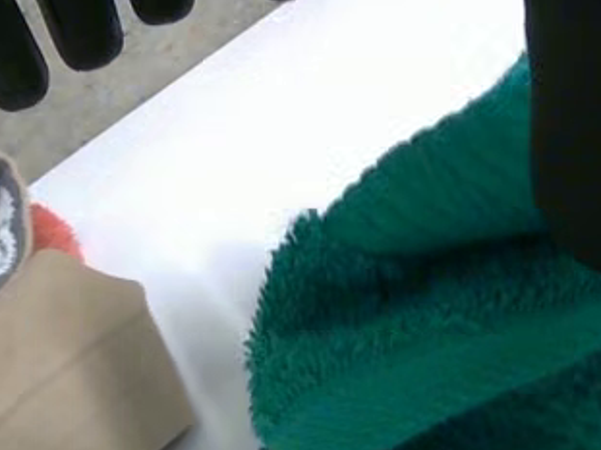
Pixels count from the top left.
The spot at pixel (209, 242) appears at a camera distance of 0.29 meters.
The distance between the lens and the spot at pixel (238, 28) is 0.59 meters.
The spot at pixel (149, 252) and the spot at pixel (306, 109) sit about 0.10 meters from each other.
